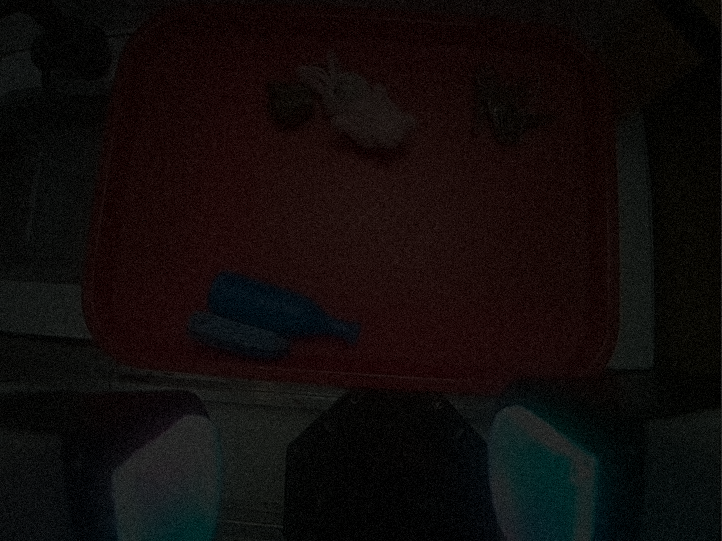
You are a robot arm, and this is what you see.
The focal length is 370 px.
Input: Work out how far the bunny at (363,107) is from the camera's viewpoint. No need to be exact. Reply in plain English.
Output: It's roughly 0.27 m from the lens.
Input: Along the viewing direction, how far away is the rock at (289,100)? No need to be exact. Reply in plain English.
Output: The camera is 0.28 m from the rock at (289,100).
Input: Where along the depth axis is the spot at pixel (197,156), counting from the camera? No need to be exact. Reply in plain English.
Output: Estimated at 0.30 m.
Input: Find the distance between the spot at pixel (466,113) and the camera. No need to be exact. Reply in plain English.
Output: Somewhere near 0.30 m.
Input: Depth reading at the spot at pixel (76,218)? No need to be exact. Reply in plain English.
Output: The camera is 0.30 m from the spot at pixel (76,218).
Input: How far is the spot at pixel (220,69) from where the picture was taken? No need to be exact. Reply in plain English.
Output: It's roughly 0.31 m from the lens.
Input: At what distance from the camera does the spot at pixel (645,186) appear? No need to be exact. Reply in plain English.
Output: It's 0.30 m away.
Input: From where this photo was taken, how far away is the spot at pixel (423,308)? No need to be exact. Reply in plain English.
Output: 0.29 m.
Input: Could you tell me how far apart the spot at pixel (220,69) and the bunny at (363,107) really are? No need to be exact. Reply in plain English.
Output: About 0.14 m apart.
